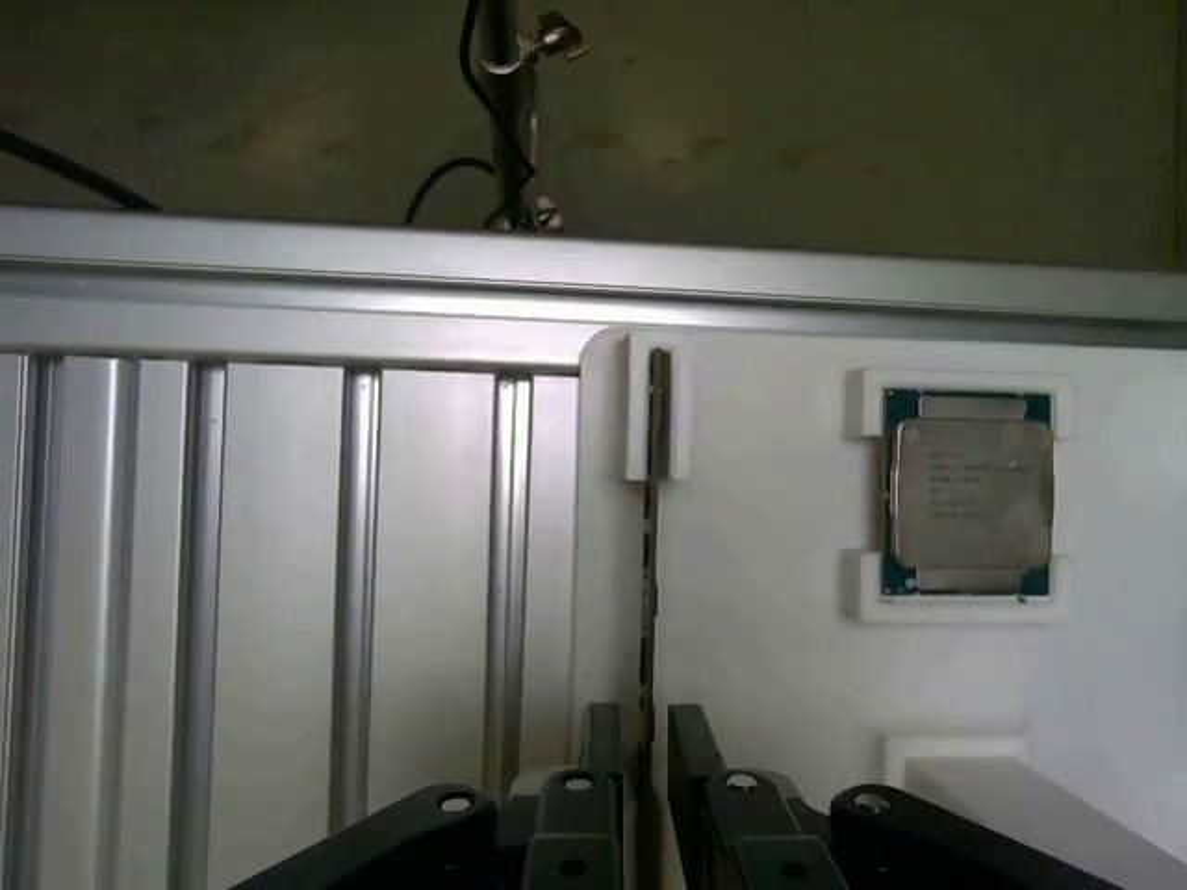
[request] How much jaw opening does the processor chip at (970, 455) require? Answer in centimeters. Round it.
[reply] 4
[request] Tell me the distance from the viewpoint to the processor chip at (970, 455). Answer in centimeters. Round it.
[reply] 18
